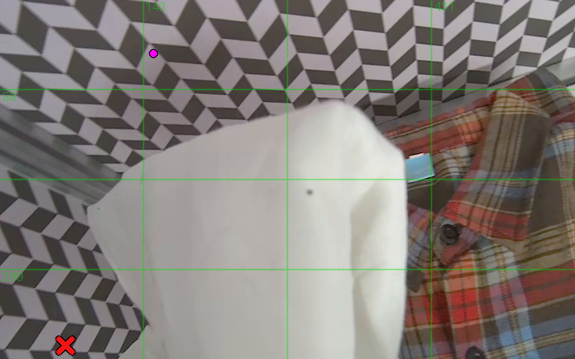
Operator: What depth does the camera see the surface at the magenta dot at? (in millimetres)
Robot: 297 mm, roughly.
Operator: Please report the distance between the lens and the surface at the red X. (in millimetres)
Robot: About 333 mm.
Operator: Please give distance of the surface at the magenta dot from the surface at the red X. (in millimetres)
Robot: About 251 mm.
